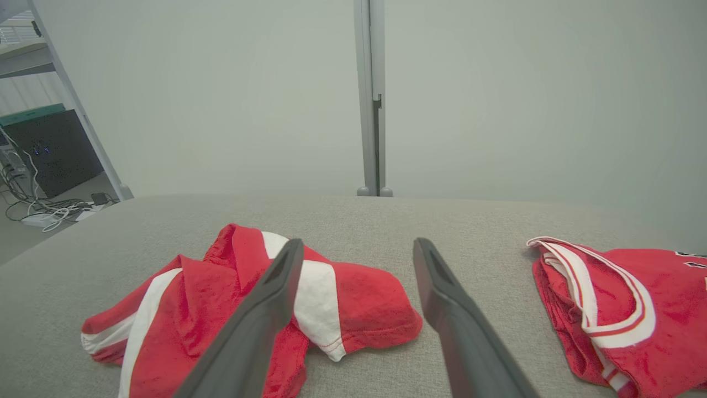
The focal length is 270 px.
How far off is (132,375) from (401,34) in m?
0.745

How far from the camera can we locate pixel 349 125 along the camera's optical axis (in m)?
0.761

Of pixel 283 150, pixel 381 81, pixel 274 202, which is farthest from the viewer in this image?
pixel 283 150

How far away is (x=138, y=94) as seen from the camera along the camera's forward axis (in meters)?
0.843

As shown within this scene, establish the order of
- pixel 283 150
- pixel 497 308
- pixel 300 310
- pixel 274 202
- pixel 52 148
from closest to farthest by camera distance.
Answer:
pixel 300 310 < pixel 497 308 < pixel 274 202 < pixel 283 150 < pixel 52 148

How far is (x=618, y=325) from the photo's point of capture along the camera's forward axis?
19.9 cm

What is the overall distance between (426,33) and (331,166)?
41.6 cm

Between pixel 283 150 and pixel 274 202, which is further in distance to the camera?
pixel 283 150

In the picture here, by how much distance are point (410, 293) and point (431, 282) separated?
0.698 ft

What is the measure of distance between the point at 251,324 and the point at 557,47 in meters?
0.789

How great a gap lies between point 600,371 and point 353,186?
722mm

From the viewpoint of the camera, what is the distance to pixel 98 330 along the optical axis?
8.98 inches

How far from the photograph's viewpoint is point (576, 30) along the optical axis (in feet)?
1.770

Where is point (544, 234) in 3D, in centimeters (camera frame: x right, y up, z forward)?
(26.2, -1.5, 36.8)

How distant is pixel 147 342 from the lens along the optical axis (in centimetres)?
21.6

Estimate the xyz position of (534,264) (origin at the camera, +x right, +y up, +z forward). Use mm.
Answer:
(208, -48, 308)

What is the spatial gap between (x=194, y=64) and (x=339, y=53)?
1.390 ft

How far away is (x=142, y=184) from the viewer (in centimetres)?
105.1

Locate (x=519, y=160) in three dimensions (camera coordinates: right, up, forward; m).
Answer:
(0.436, 0.164, 0.705)

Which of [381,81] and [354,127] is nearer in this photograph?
[381,81]

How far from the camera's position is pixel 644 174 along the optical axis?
25.43 inches

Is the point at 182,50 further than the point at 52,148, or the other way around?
the point at 52,148

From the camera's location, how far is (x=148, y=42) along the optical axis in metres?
0.751
